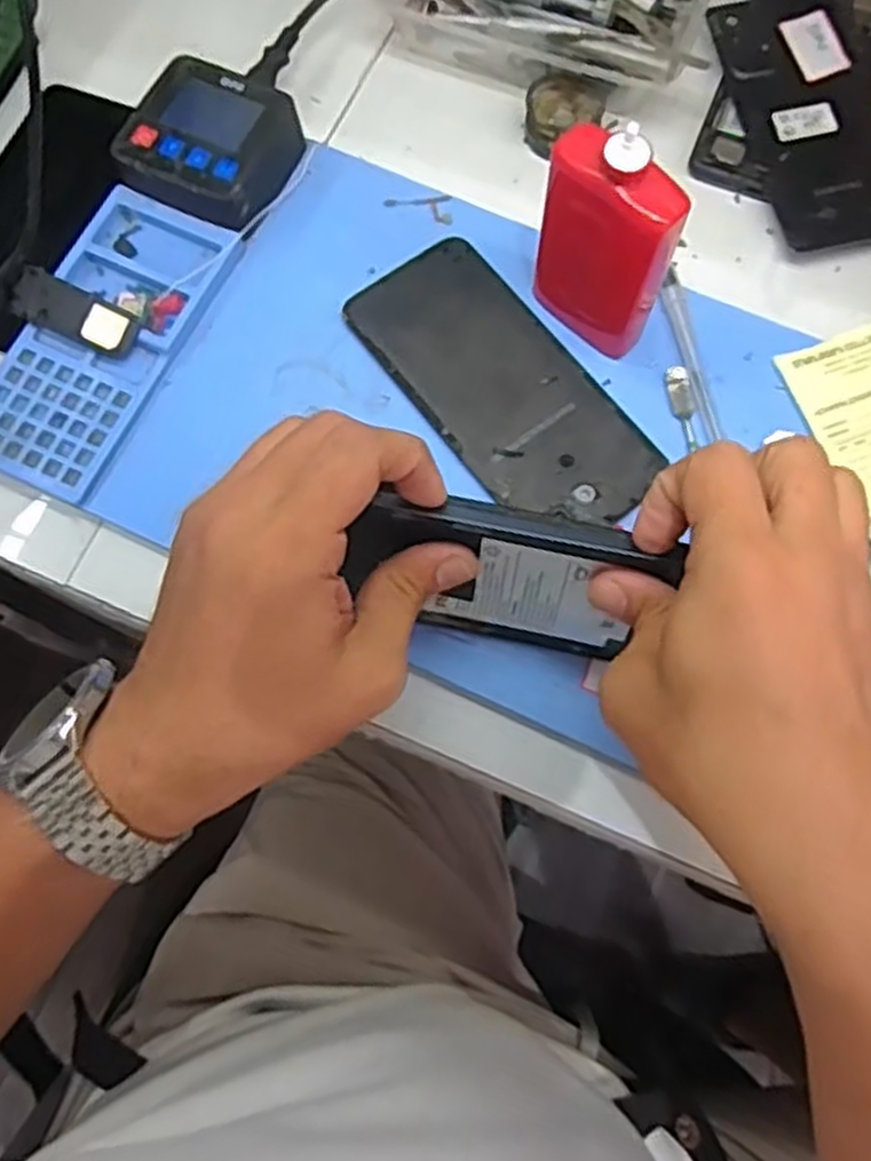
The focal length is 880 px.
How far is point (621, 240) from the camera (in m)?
0.36
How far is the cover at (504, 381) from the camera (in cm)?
40.6
